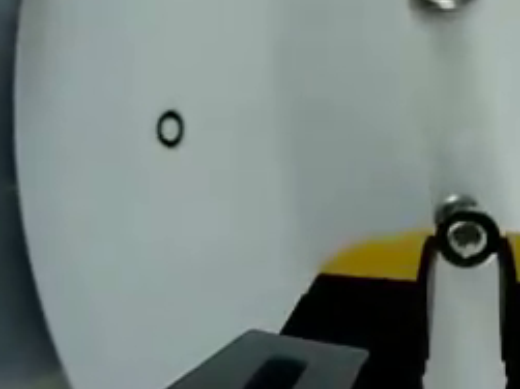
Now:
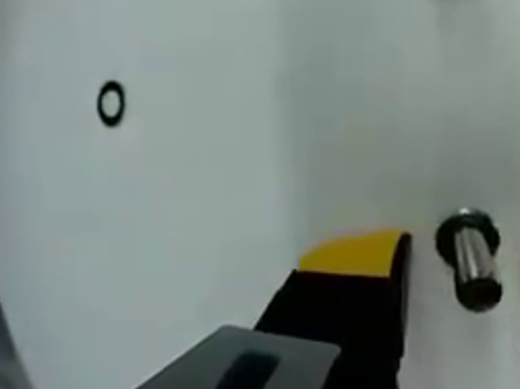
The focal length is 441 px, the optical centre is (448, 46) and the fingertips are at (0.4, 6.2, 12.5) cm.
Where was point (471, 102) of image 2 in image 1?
[462, 127]
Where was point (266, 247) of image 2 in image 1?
[287, 252]
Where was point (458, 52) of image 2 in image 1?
[453, 87]
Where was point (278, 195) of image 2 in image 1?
[303, 209]
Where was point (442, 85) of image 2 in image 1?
[440, 114]
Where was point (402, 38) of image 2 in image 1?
[409, 76]
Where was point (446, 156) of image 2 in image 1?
[440, 171]
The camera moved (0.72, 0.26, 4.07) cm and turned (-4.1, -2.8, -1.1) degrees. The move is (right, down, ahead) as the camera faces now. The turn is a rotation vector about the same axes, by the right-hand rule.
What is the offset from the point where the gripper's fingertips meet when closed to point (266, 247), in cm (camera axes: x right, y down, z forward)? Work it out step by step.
Same point in image 1: (287, 252)
Lens distortion: too large to triangulate
Estimated depth ≈ 13.3 cm
Right of the camera ≈ -6.4 cm
Down from the camera ≈ 7.0 cm
Offset = (right, down, depth) − fingertips = (-6.4, 7.0, 13.3) − (0.4, 6.2, 12.5) = (-6.8, 0.8, 0.8) cm
Between the fingers? no
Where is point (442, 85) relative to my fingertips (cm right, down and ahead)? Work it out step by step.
Same point in image 1: (440, 114)
Lens distortion: small
Without the rotation = (440, 114) rotated by (4.1, 2.8, 1.1) degrees = (461, 82)
Parallax in x = 461 − 442 = 19 px
Pixels from centre = 461 − 448 = 13 px
Depth = (focal length × move right − pixels from centre × move ahead) ÷ parallax = (441 × 0.72 − 13 × 4.07) ÷ 19 = (317.52 − 52.91) ÷ 19 = 264.61 ÷ 19 = 13.9 cm
Right of the camera = (x − centre x) × depth ÷ focal length = (442 − 448) × 13.9 ÷ 441 = -0.2 cm
Down from the camera = (y − centre y) × depth ÷ focal length = (85 − 46) × 13.9 ÷ 441 = 1.2 cm
Offset = (right, down, depth) − fingertips = (-0.2, 1.2, 13.9) − (0.4, 6.2, 12.5) = (-0.6, -5.0, 1.4) cm
Between the fingers? no
